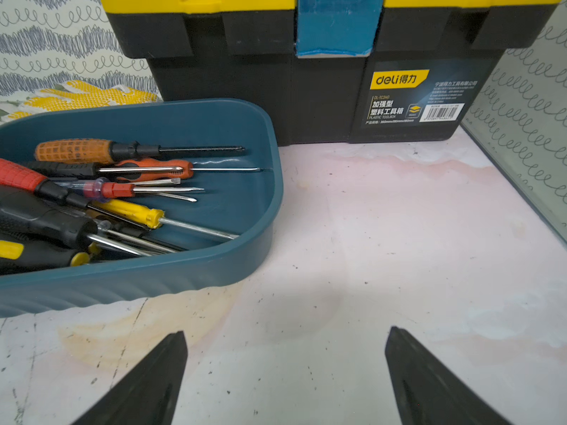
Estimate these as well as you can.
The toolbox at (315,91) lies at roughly 23.6 centimetres from the camera.
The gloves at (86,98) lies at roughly 32.6 centimetres from the camera.
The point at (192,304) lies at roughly 17.7 centimetres from the camera.
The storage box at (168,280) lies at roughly 15.4 centimetres from the camera.
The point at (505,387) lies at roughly 14.5 centimetres from the camera.
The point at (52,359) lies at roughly 15.5 centimetres from the camera.
